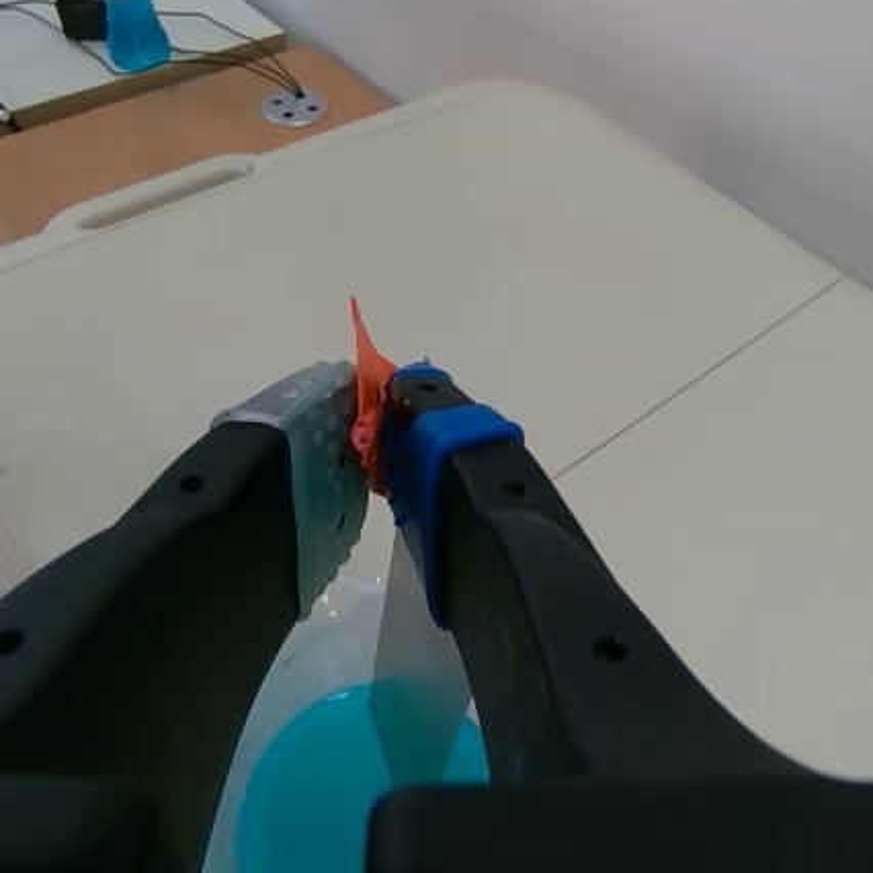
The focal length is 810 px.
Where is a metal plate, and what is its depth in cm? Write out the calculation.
Location: (304, 109)
Endpoints: (263, 107), (326, 107)
Size in pixels = 326 - 263 = 63 px
True size ≈ 7.1 cm
Distance from the camera = focal length * true size / size in pixels = 810 * 7.1 / 63 = 91.3 cm
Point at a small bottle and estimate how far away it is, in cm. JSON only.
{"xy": [130, 42], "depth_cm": 90.0}
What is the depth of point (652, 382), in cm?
38.0
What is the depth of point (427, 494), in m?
0.103
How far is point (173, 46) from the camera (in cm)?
95.5
